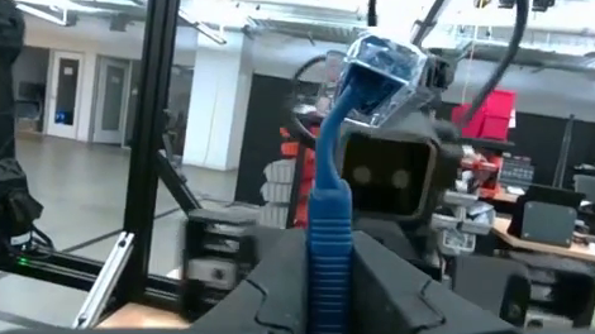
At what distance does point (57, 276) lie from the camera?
24.40 inches

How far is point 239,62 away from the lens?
16.734 ft

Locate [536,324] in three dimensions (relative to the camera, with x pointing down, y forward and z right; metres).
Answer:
(0.073, 0.189, 0.110)

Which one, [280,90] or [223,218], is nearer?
[223,218]

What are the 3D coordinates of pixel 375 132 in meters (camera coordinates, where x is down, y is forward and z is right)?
(-0.018, 0.210, 0.039)

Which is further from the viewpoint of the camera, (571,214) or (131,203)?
(571,214)

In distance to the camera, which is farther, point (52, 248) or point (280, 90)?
point (280, 90)

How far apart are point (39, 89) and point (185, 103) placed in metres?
1.78

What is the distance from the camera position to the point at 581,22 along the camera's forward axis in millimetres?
4225

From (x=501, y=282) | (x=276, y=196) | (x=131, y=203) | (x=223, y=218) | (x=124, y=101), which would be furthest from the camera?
(x=124, y=101)

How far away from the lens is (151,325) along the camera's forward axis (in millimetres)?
546

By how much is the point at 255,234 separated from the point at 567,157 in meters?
4.93

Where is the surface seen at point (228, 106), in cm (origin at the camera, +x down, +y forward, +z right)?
(-76.0, 514.6, -87.7)

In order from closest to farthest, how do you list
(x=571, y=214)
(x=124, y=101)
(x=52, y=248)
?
(x=52, y=248)
(x=571, y=214)
(x=124, y=101)

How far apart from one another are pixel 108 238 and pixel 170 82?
8.890 ft

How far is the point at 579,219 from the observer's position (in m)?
2.42

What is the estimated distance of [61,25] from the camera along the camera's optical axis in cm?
485.9

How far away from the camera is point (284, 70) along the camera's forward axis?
5.06 meters

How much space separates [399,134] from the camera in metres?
0.21

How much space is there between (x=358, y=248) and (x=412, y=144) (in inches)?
5.06

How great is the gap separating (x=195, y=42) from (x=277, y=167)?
10.154ft

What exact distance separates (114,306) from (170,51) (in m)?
0.38

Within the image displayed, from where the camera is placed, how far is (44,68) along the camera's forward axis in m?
4.91
